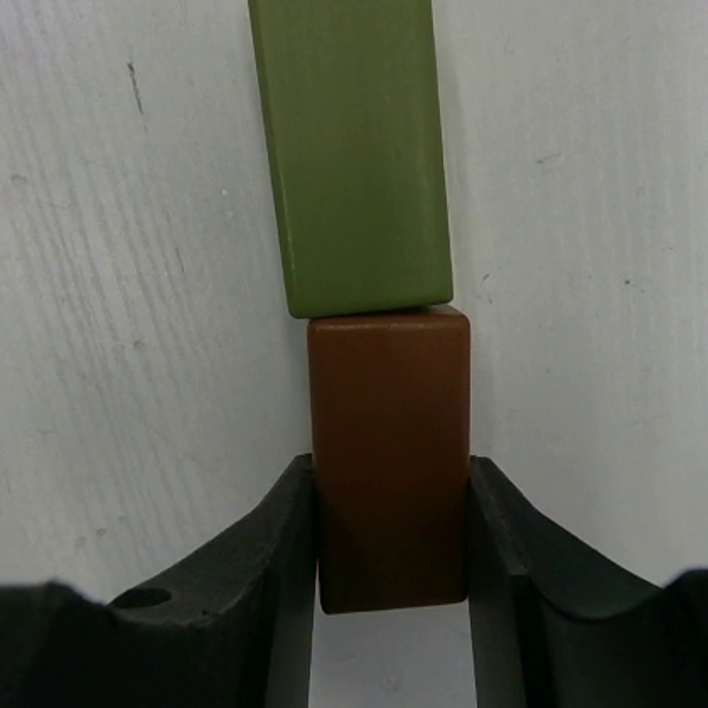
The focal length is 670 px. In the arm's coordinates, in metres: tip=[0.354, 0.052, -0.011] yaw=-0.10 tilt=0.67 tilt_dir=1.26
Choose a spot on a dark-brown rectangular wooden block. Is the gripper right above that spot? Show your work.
Dark-brown rectangular wooden block: at (390, 462)
Going straight down, the gripper lands at: (396, 449)
Error right in the image ~ -0.005 m
Error up in the image ~ 0.008 m
Image right, in the arm's axes = (cos(yaw), sin(yaw)) = (cos(-0.10), sin(-0.10)) = (0.995, -0.100)
Image up, in the arm's axes = (-sin(yaw), cos(yaw)) = (0.100, 0.995)
Move = error right * image right + error up * image up = -0.005 * (0.995, -0.100) + 0.008 * (0.100, 0.995) = (-0.004, 0.008) m
Goal = tip + move = (0.354, 0.052) + (-0.004, 0.008) = (0.350, 0.060) m
Length of the move = sqrt((-0.004)**2 + 0.008**2) = 0.009 m
Lined up (within 0.02 m)? 0.009 < 0.02, so yes
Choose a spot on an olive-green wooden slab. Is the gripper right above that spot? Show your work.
Olive-green wooden slab: at (351, 132)
Going straight down, the gripper lands at: (396, 449)
Error right in the image ~ -0.011 m
Error up in the image ~ 0.065 m
Image right, in the arm's axes = (cos(yaw), sin(yaw)) = (cos(-0.10), sin(-0.10)) = (0.995, -0.100)
Image up, in the arm's axes = (-sin(yaw), cos(yaw)) = (0.100, 0.995)
Move = error right * image right + error up * image up = -0.011 * (0.995, -0.100) + 0.065 * (0.100, 0.995) = (-0.004, 0.066) m
Goal = tip + move = (0.354, 0.052) + (-0.004, 0.066) = (0.350, 0.118) m
Length of the move = sqrt((-0.004)**2 + 0.066**2) = 0.066 m
Lined up (within 0.02 m)? 0.066 >= 0.02, so no
